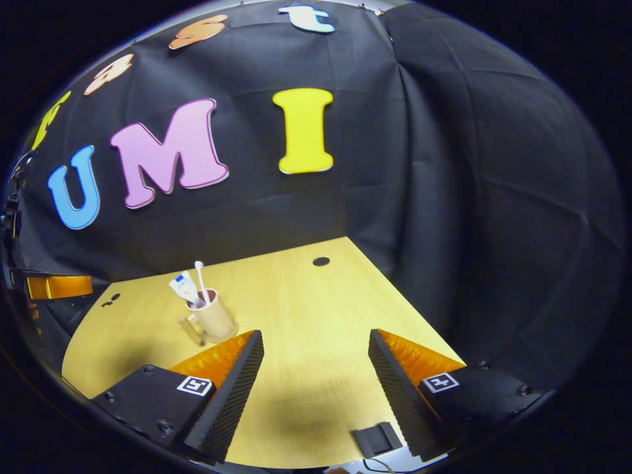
Question: Estimate the camera's range to the surface at column 424, row 236.
Answer: 61.9 cm

Question: The surface at column 320, row 96 or the surface at column 388, row 326, farther from camera?
Answer: The surface at column 320, row 96

Question: Need depth of the surface at column 256, row 322 from the camera.
Answer: 42.5 cm

Question: Estimate the true distance between the surface at column 424, row 236 and the surface at column 256, row 322.
Answer: 56.4 cm

Question: How far apart, point to point, are the surface at column 171, row 157 and the surface at column 388, row 326?
Answer: 72.7 cm

Question: Give the depth of the surface at column 274, row 301 relative to the camera.
Answer: 49.2 cm

